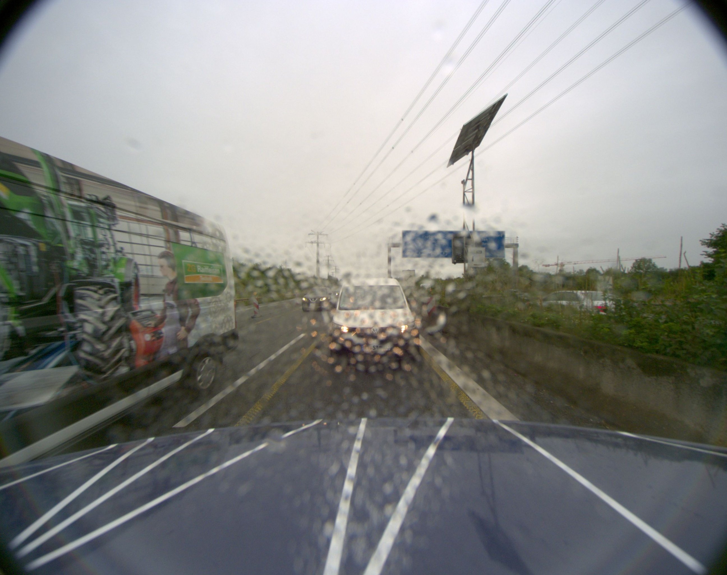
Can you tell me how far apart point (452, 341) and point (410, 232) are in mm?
34249

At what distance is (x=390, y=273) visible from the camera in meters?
40.0

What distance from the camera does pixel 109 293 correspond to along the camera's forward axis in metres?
2.37

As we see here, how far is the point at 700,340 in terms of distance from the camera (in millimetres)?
2356

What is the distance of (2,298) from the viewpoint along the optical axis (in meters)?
1.66

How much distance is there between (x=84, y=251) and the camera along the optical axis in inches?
86.9

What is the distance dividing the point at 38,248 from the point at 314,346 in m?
6.03

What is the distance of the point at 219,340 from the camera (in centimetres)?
416

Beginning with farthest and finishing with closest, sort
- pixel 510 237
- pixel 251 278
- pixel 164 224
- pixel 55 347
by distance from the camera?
pixel 251 278 → pixel 510 237 → pixel 164 224 → pixel 55 347

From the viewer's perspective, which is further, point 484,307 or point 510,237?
point 510,237

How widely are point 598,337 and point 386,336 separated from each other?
2869mm

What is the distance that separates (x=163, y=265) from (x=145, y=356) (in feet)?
3.52

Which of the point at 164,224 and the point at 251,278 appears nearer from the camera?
the point at 164,224

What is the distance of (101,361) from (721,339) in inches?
215

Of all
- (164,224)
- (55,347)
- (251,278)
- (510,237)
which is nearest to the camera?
(55,347)

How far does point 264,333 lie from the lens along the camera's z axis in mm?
9884

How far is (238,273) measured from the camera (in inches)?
1759

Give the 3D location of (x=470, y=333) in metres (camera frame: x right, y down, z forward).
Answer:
(2.71, 1.11, 6.53)

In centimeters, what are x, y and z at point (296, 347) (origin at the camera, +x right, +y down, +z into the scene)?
(-200, 165, 741)

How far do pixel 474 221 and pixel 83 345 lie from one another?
380 inches

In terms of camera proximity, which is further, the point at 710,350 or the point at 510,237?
the point at 510,237

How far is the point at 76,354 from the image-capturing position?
6.72 feet

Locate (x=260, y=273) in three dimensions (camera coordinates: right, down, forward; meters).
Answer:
(-19.62, -3.25, 47.75)
